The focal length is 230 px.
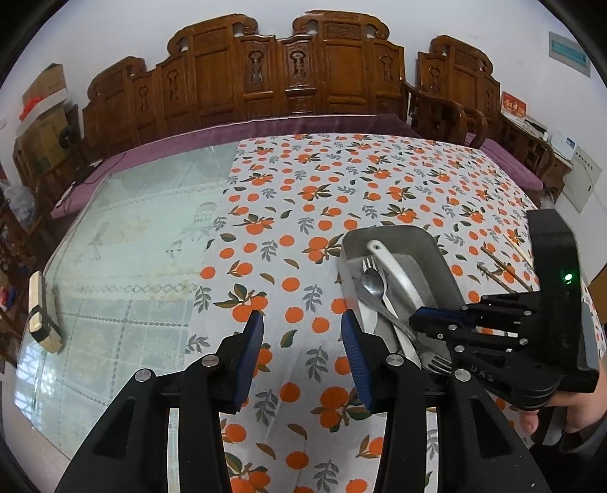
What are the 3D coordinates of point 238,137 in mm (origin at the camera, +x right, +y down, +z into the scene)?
(-284, -533, 903)

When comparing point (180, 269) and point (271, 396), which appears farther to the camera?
point (180, 269)

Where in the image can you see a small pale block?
(42, 311)

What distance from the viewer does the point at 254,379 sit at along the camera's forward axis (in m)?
0.218

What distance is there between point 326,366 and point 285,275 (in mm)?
127

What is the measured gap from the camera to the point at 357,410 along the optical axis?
193 millimetres

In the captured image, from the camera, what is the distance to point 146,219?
1.320 feet

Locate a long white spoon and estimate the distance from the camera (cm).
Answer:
[398, 272], 26.1 cm

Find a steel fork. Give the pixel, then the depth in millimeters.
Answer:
(396, 321), 236 millimeters

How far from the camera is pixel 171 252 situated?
33.9cm

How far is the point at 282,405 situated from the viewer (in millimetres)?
199

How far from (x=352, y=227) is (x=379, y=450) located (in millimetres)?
303

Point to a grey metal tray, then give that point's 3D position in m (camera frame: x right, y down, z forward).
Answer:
[379,232], at (0.096, -0.032, 0.281)

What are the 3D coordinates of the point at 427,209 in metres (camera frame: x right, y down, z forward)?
(0.230, -0.091, 0.383)

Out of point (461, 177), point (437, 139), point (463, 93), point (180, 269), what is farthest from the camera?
point (463, 93)

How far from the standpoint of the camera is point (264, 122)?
39.60 inches

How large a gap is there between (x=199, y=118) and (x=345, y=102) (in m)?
0.811

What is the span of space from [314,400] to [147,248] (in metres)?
0.360

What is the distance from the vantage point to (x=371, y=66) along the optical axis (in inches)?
35.92

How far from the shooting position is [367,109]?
1.063 metres

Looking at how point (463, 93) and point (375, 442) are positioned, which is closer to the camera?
point (375, 442)
